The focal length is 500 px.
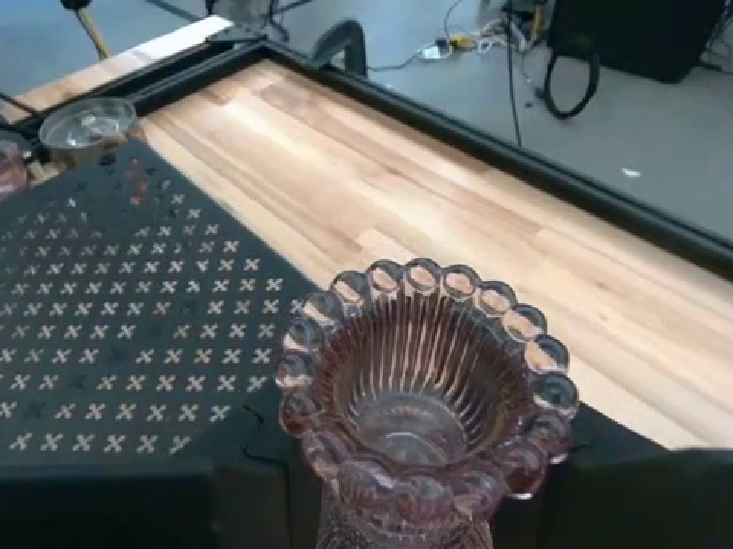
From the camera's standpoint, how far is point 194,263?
0.701 ft

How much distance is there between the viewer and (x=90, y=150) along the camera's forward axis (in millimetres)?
373

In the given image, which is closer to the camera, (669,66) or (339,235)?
(339,235)

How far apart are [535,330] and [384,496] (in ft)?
0.108

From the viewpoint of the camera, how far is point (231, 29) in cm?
65.8

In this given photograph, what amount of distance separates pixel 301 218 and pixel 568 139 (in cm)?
174.2

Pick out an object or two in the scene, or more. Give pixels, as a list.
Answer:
- pinkish-red glass candle stick holder (426,374)

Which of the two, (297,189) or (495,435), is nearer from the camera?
(495,435)

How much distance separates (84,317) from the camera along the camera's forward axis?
0.197m

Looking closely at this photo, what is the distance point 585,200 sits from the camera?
16.54 inches

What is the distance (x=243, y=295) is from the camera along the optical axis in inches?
7.85

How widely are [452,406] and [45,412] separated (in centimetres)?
15.7

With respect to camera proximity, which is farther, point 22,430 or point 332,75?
point 332,75

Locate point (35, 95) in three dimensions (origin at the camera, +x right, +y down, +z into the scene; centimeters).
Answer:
(-42.5, -23.1, 61.7)

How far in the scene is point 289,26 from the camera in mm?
2794

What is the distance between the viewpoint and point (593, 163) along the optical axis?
179.5cm

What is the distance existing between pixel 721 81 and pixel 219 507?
266.6 centimetres

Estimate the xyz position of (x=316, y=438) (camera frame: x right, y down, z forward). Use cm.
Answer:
(-0.7, 2.2, 6.7)
